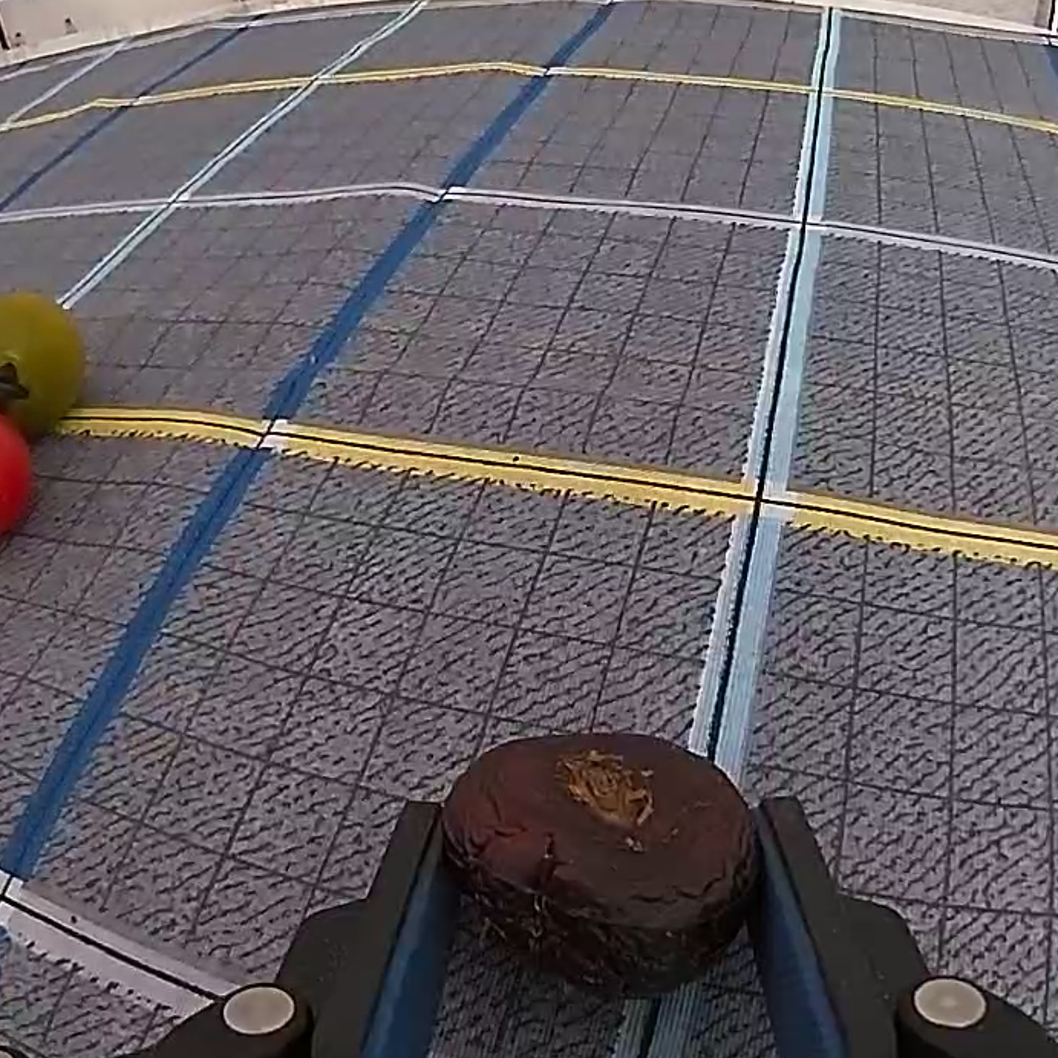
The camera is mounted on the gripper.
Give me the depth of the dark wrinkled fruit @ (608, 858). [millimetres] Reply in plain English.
The distance from the camera to the dark wrinkled fruit @ (608, 858) is 100 mm.
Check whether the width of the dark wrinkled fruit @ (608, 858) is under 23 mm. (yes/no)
No
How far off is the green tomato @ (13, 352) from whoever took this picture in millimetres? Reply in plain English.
The scene depth at the green tomato @ (13, 352) is 177 mm.
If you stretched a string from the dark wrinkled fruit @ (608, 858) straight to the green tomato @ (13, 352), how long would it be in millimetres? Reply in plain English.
The dark wrinkled fruit @ (608, 858) and the green tomato @ (13, 352) are 174 mm apart.
